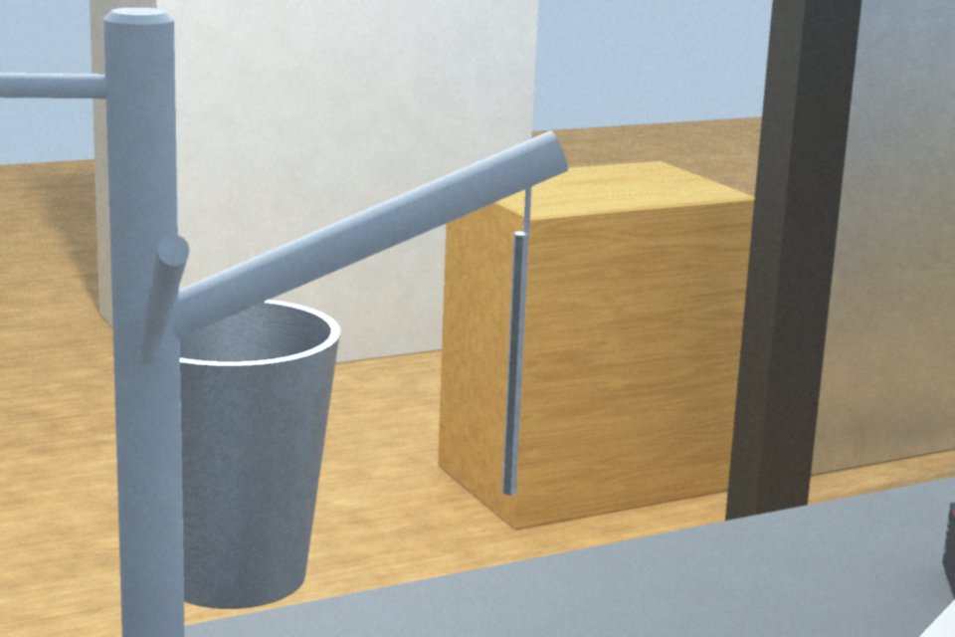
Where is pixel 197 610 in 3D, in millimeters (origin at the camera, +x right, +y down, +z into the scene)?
(-394, 411, 2337)

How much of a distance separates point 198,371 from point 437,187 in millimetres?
148

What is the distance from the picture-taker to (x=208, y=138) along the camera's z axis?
3086mm

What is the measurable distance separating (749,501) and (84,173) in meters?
2.87

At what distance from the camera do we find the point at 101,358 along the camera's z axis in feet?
10.91

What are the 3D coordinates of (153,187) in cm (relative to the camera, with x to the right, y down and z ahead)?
(-8.2, -3.3, 41.9)

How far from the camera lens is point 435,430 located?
9.925ft

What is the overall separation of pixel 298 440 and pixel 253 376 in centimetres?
3.4

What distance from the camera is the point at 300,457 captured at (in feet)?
1.90

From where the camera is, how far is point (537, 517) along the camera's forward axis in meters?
2.64

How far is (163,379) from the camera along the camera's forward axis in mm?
436

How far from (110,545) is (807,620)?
1.97 metres

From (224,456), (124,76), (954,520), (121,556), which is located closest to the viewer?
(124,76)

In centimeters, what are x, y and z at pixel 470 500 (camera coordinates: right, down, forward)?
(-1.2, 29.9, 273.5)

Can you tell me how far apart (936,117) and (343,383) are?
1.22m

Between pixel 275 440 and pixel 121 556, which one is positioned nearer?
pixel 121 556

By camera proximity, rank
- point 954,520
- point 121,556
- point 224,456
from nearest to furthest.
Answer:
point 121,556, point 224,456, point 954,520

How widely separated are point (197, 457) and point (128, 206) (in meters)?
0.17

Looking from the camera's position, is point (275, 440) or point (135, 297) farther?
point (275, 440)

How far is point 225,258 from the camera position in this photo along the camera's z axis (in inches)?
124.84

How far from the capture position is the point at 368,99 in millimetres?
3211

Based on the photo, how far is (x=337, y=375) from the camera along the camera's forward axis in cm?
328.4

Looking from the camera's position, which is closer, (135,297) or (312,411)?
(135,297)
